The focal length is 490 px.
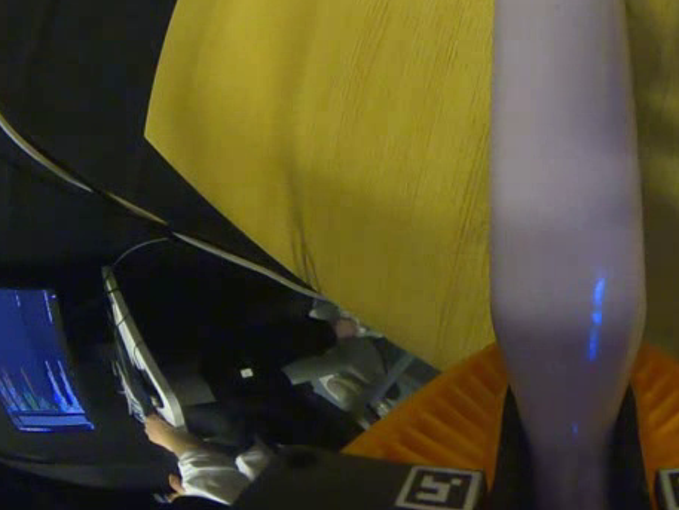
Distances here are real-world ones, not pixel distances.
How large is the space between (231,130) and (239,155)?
0.103 feet

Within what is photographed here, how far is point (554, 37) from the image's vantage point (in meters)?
0.082

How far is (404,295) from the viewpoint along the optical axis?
0.257 meters

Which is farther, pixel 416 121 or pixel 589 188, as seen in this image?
pixel 416 121

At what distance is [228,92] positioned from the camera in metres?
0.399

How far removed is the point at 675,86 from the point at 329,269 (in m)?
0.232

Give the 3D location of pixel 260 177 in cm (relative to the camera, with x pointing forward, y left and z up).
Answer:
(36.1, 6.2, 6.2)

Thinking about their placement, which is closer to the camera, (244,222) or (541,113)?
(541,113)

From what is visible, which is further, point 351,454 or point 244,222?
point 244,222

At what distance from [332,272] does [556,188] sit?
0.226 meters

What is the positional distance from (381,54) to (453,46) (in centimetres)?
5.2

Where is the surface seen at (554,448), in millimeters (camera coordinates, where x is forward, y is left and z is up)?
(97, -44, -54)

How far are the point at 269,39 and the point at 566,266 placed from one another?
1.081 feet

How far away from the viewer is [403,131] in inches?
9.29

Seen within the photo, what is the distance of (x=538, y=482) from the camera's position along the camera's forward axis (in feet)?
0.335

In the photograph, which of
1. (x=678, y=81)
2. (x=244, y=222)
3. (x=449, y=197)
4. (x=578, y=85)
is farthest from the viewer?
(x=244, y=222)

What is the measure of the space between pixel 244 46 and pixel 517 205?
1.167ft

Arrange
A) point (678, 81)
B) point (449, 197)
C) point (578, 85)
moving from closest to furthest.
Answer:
1. point (578, 85)
2. point (678, 81)
3. point (449, 197)

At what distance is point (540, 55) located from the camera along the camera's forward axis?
85 millimetres

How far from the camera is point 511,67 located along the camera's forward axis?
90mm

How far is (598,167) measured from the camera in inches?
3.24

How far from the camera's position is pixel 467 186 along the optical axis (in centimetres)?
21.0

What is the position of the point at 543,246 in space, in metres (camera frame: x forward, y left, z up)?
(0.088, -0.040, 0.001)
